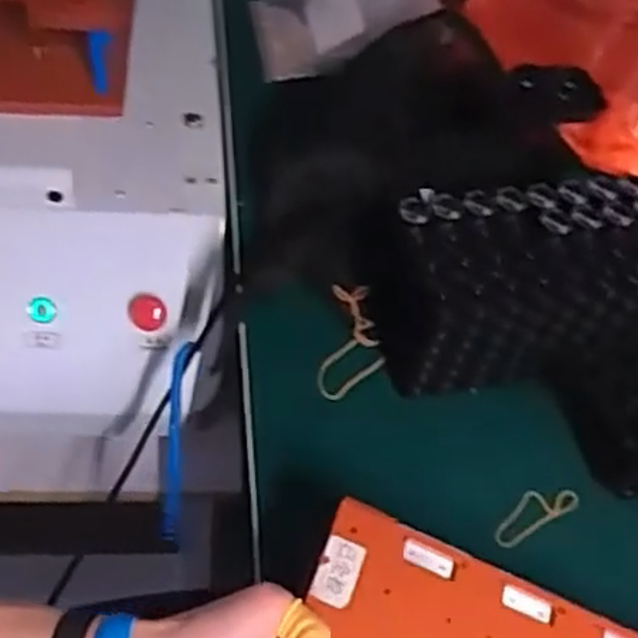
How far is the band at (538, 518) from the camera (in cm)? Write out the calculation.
Edges: (494, 540), (574, 491)
True size ≈ 6.4 cm
Apparent size = √((574 − 494)² + (540 − 491)²) = 94 px
Focal length ≈ 880 px
Depth = focal length × true size ÷ apparent size = 880 × 6.4 ÷ 94 = 59.9 cm
